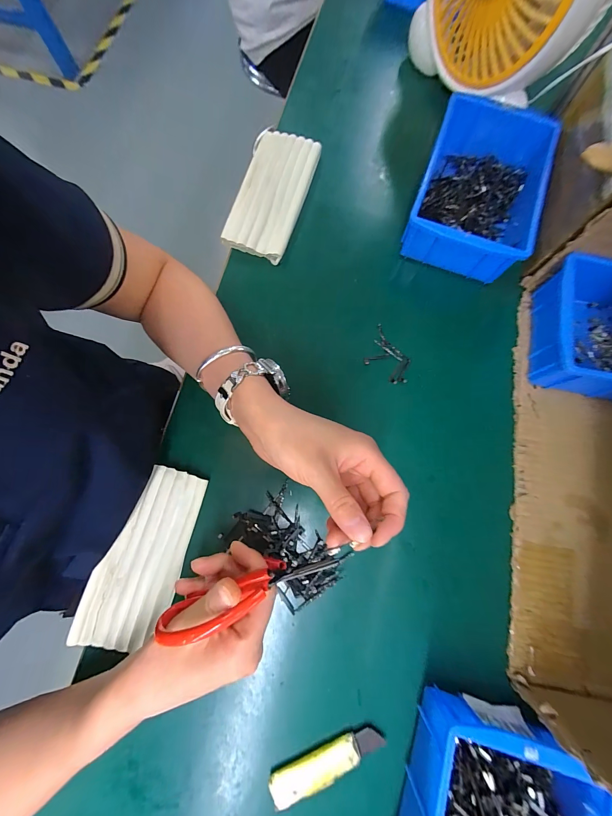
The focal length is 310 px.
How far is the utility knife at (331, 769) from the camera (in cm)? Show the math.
Edge pixels: (270, 795), (384, 736)
Actual size across the line of sight ≈ 11.6 cm
Size in pixels = sqrt((384 - 270)^2 + (795 - 736)^2) = 128 px
Distance from the camera = focal length * actual size / size in pixels = 310 * 11.6 / 128 = 28.1 cm
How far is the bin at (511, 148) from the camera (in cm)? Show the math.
Edge pixels: (511, 108), (457, 274)
Actual size across the line of sight ≈ 21.3 cm
Size in pixels = sqrt((511 - 457)^2 + (274 - 108)^2) = 175 px
Distance from the camera = focal length * actual size / size in pixels = 310 * 21.3 / 175 = 37.7 cm
